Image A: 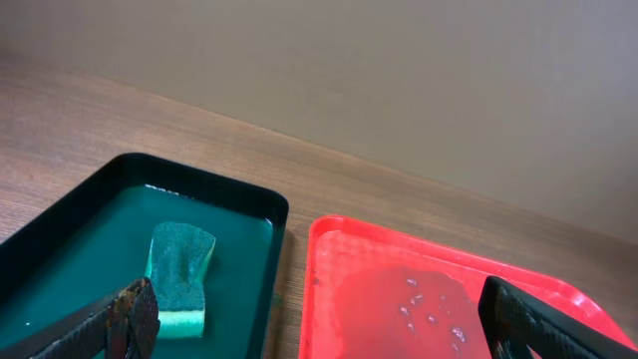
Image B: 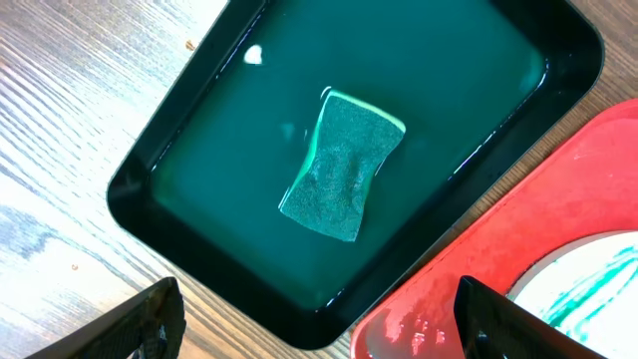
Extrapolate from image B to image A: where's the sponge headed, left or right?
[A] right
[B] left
[B]
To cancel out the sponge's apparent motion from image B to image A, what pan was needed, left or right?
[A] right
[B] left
[B]
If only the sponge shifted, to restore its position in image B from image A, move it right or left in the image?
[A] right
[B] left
[A]
